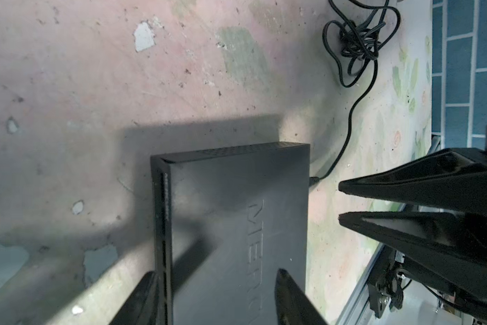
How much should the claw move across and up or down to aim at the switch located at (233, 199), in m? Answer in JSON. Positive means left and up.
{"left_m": -0.010, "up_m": 0.013}
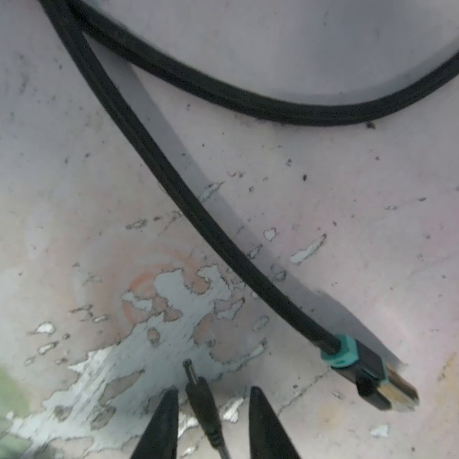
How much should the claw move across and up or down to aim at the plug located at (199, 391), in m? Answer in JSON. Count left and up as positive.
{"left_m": 0.004, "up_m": 0.001}
